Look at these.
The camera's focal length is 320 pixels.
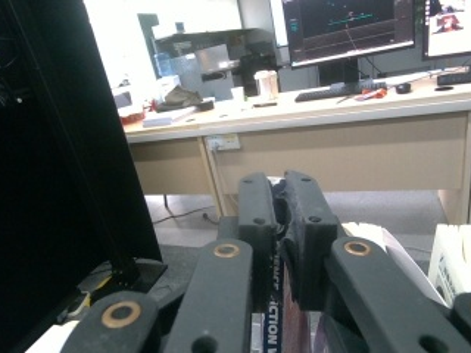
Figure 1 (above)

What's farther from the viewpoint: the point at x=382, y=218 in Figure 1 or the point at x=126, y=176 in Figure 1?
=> The point at x=382, y=218 in Figure 1 is deeper.
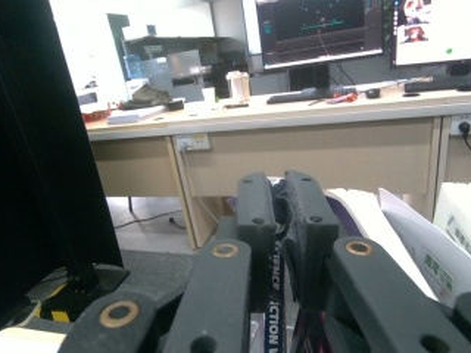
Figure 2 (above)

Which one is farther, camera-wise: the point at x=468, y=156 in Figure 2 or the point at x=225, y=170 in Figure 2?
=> The point at x=225, y=170 in Figure 2, it's more distant.
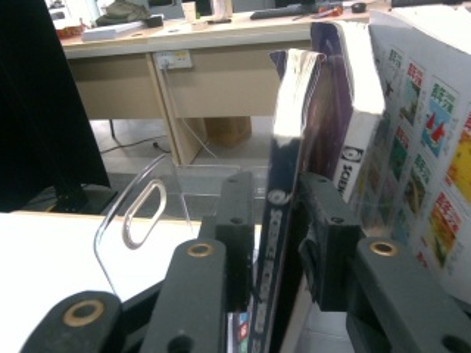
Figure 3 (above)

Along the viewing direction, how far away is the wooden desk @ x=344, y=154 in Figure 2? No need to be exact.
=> 1.4 meters or so.
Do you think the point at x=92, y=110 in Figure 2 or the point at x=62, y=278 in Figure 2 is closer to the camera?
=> Should be the point at x=62, y=278 in Figure 2.
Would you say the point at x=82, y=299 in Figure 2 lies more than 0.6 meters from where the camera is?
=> Yes.
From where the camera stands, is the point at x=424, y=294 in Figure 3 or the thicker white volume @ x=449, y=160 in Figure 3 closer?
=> The point at x=424, y=294 in Figure 3, I think.
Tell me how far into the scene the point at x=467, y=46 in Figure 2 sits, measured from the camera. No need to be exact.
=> About 1.3 meters from the camera.
